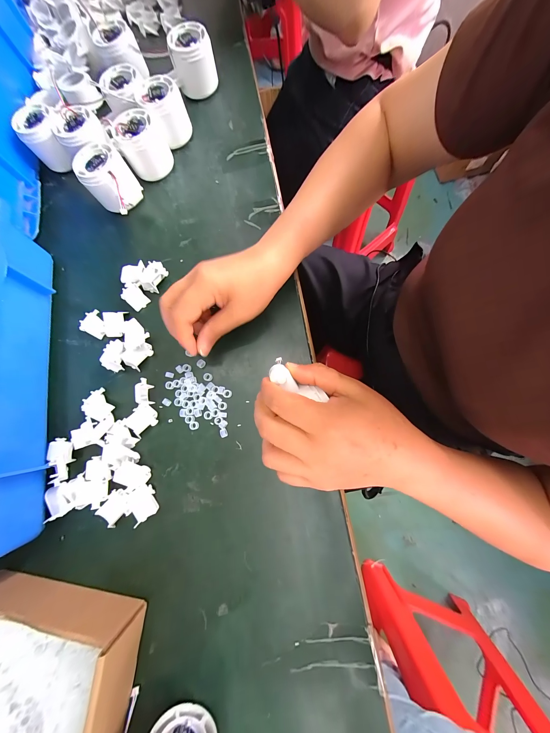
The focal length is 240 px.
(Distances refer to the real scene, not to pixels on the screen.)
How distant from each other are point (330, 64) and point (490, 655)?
1.488 m

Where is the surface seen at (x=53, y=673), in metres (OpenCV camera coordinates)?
(-0.187, 0.260, 0.200)

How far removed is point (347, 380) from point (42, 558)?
0.356 meters

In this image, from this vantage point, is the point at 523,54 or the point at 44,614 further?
the point at 44,614

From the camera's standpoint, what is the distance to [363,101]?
0.514 metres

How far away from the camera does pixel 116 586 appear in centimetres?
23.7

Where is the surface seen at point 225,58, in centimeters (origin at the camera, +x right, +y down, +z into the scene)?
(-7.6, -47.2, 36.4)

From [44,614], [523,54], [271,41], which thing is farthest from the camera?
[271,41]

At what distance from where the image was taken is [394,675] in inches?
21.46

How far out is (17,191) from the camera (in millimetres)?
315

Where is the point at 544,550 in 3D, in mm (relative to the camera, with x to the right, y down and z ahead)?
(242, 166, 213)

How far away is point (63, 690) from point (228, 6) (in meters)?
1.087

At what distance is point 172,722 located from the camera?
19.6 cm

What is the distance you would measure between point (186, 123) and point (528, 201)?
0.411 metres

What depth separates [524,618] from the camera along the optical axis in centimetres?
80.4

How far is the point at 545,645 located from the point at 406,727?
2.936ft

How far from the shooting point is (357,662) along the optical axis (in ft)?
0.663

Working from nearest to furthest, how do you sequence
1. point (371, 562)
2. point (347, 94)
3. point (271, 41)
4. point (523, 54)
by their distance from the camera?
1. point (523, 54)
2. point (347, 94)
3. point (371, 562)
4. point (271, 41)

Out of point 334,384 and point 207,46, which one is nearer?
point 334,384

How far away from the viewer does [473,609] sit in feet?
2.540

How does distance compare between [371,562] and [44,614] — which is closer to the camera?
[44,614]

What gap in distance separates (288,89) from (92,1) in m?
0.416

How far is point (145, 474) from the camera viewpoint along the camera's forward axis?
250mm
